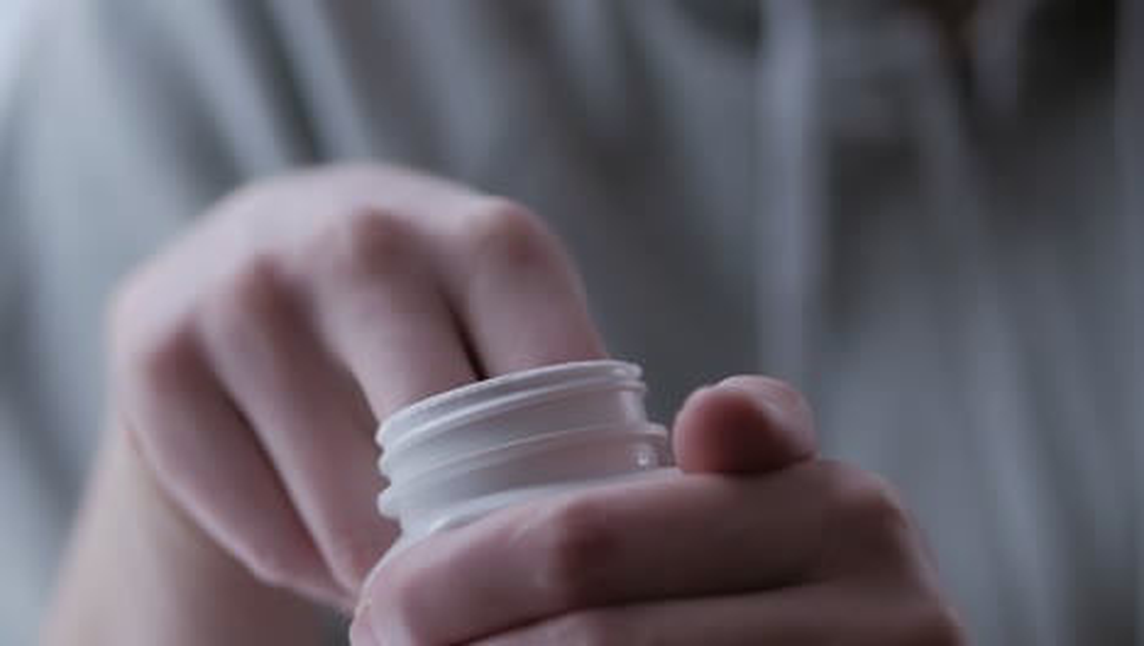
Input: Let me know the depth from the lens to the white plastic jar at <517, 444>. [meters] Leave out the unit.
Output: 0.304
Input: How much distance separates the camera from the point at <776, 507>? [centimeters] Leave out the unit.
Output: 31.0
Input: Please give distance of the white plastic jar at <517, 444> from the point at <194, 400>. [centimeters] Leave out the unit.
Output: 10.8
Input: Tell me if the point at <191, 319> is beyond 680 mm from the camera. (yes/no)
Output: No.
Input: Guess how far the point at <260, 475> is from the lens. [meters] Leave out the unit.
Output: 0.390
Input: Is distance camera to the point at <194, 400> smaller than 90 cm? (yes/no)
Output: Yes.
